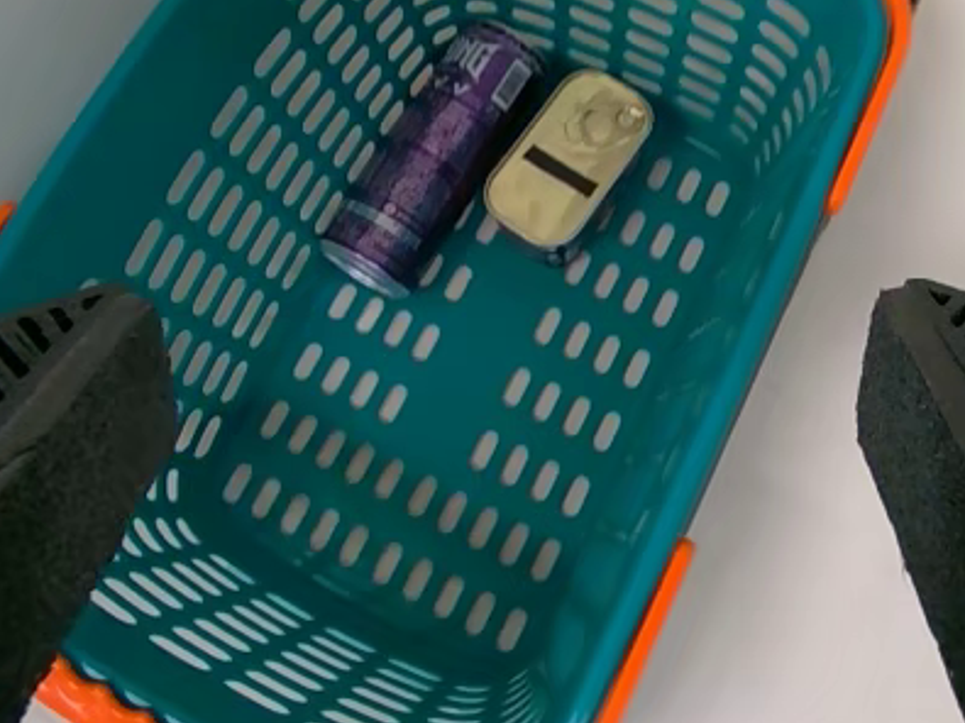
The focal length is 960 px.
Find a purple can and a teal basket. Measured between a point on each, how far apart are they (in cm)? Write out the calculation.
Purple can: pixel (414, 191), depth ≈ 49.4 cm
Teal basket: pixel (384, 570), depth ≈ 48.1 cm
Gap across the image ≈ 19.3 cm
Depth gap = 49.4 - 48.1 = 1.3 cm
Total distance = √(gap across the image² + depth gap²) = √(19.3² + 1.3²) = 19.3 cm
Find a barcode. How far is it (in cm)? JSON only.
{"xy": [516, 79], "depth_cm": 51.9}
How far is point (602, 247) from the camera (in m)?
0.536
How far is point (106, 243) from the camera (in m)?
0.376
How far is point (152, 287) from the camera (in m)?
0.412
